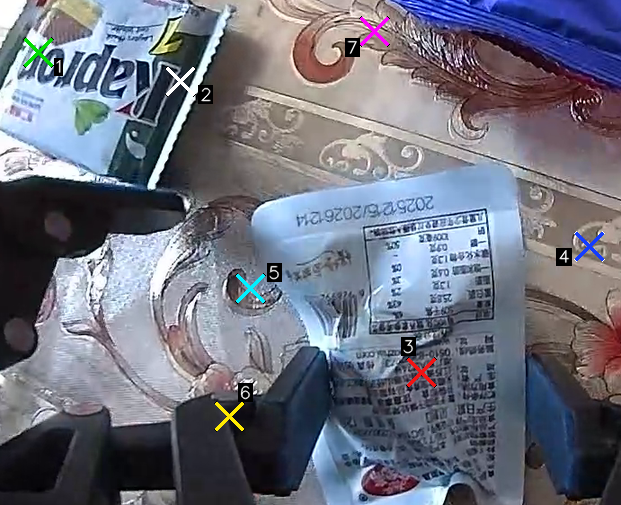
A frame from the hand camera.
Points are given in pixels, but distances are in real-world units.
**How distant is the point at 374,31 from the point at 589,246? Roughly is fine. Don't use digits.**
eighty-four millimetres

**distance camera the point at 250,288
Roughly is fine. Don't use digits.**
one hundred eighty-one millimetres

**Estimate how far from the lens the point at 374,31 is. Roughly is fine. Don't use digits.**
one hundred eighty millimetres

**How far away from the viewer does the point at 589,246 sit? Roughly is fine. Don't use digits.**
one hundred fifty-six millimetres

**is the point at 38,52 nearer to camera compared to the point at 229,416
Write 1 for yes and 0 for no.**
0

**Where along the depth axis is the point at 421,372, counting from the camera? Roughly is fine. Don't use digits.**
one hundred thirty-eight millimetres

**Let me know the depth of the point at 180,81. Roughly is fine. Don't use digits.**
one hundred seventy-eight millimetres

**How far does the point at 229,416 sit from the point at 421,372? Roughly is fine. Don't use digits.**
fifty-two millimetres

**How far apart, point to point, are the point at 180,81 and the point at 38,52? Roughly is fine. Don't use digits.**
fifty-six millimetres

